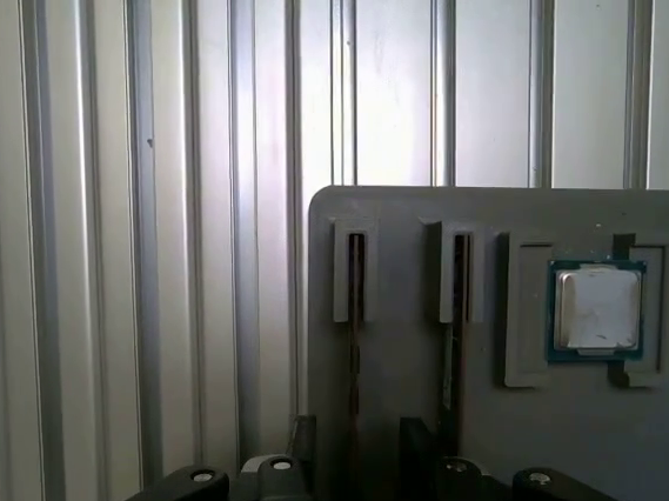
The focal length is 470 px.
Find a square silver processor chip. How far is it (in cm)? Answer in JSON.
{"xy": [599, 296], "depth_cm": 16.8}
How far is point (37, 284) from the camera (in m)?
0.182
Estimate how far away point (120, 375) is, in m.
0.185
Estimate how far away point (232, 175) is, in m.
0.181
